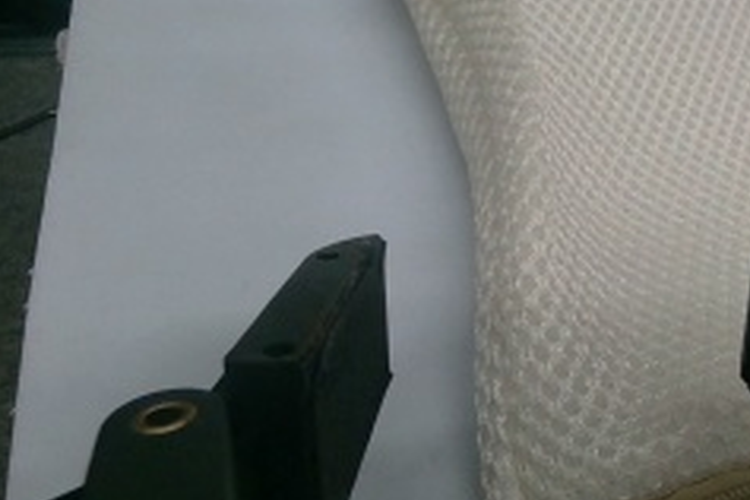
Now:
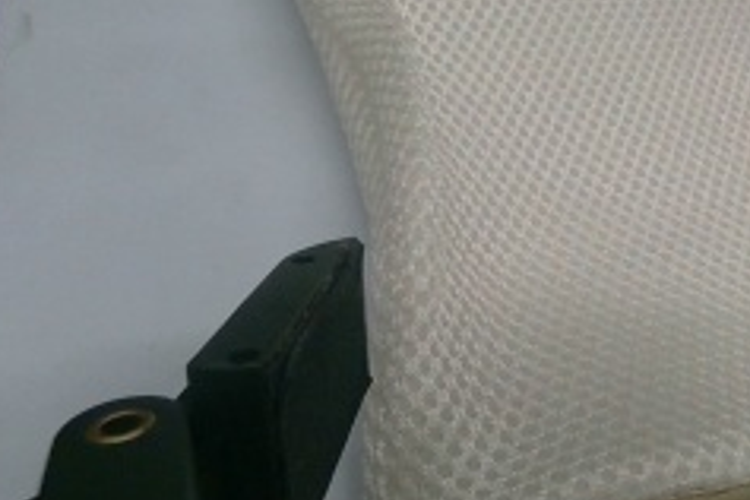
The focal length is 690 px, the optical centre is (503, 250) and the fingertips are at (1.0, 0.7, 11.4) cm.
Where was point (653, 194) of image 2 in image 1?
out of view
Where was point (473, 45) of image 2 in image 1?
out of view
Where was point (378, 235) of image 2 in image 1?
[483, 199]
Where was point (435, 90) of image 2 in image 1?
[533, 38]
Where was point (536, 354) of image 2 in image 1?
[645, 320]
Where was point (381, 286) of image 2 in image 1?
[487, 253]
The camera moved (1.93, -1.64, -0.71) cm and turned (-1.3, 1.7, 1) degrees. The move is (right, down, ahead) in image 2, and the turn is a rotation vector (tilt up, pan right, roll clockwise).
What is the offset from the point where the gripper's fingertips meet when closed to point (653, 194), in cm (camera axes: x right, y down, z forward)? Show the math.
Match in image 1: out of view, so can't triangulate
Estimated depth ≈ 18.9 cm
Right of the camera = (x − centre x) × depth / focal length = (653 − 503) × 18.9 / 690 = 4.1 cm
Down from the camera = (y − centre y) × depth / focal length = (194 − 250) × 18.9 / 690 = -1.5 cm
From the fingertips = (right, down, depth) − fingertips = (4.1, -1.5, 18.9) − (1.0, 0.7, 11.4) = (3.1, -2.2, 7.5) cm
Between the fingers? no
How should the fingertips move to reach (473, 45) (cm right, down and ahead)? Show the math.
Match in image 1: out of view, so can't triangulate
Estimated depth ≈ 19.9 cm
Right of the camera = (x − centre x) × depth / focal length = (473 − 503) × 19.9 / 690 = -0.9 cm
Down from the camera = (y − centre y) × depth / focal length = (45 − 250) × 19.9 / 690 = -5.9 cm
From the fingertips = (right, down, depth) − fingertips = (-0.9, -5.9, 19.9) − (1.0, 0.7, 11.4) = (-1.9, -6.6, 8.5) cm
Between the fingers? no
